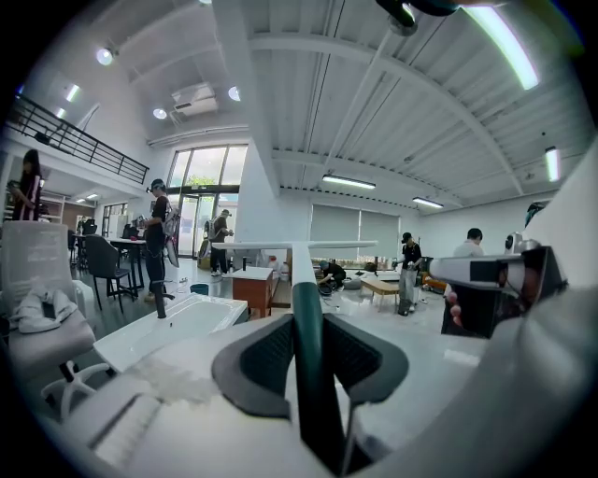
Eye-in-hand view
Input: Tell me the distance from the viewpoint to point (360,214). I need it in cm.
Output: Its depth is about 451.8 centimeters.
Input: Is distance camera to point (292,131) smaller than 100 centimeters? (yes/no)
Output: No
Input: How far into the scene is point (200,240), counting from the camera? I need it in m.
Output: Approximately 4.279 meters.
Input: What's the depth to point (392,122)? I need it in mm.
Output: I'd estimate 1322 millimeters.
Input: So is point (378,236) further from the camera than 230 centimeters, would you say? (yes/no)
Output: Yes
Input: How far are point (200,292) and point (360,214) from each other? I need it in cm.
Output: Around 467.7 centimeters.
